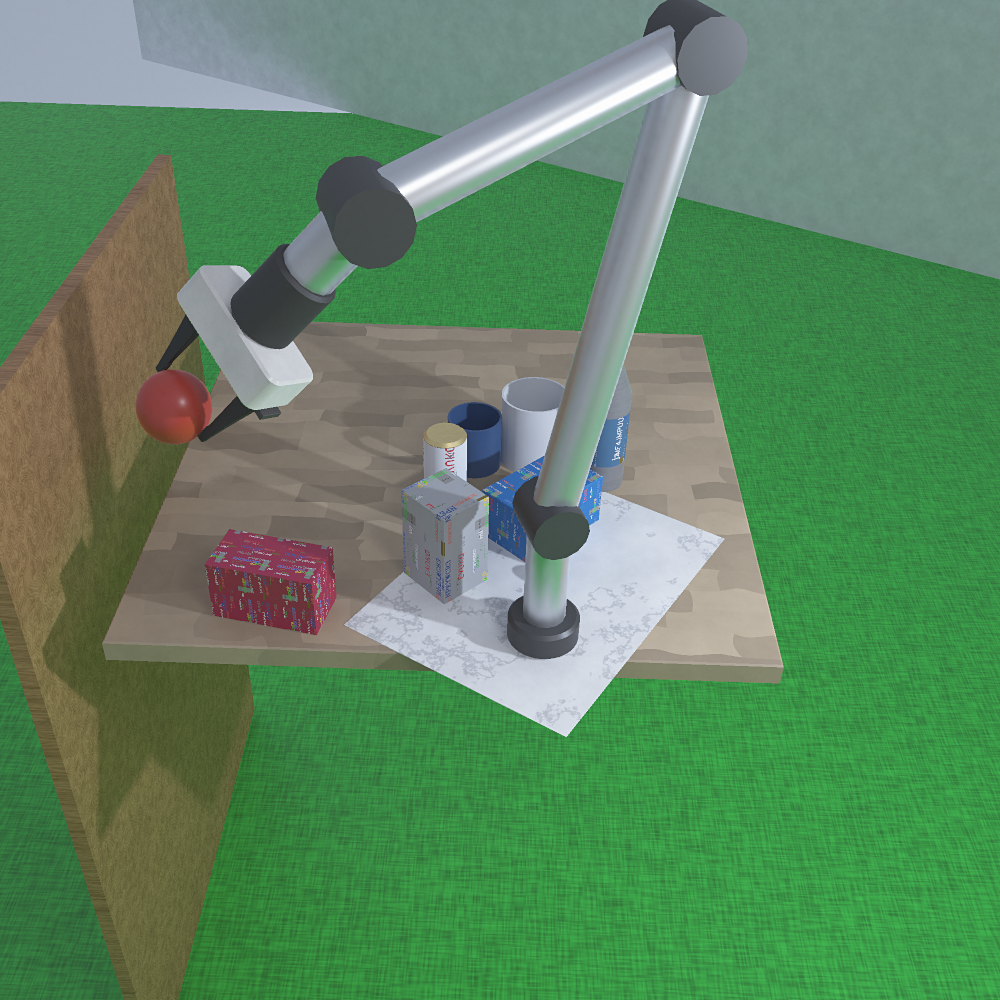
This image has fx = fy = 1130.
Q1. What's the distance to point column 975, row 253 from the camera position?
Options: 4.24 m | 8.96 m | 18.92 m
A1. 4.24 m

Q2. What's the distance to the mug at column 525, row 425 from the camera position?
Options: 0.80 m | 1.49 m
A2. 1.49 m

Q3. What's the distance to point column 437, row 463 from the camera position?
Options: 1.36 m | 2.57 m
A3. 1.36 m

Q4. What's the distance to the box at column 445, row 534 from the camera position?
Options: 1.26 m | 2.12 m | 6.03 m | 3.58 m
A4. 1.26 m

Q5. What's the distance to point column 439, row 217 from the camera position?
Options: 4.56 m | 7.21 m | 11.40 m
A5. 4.56 m

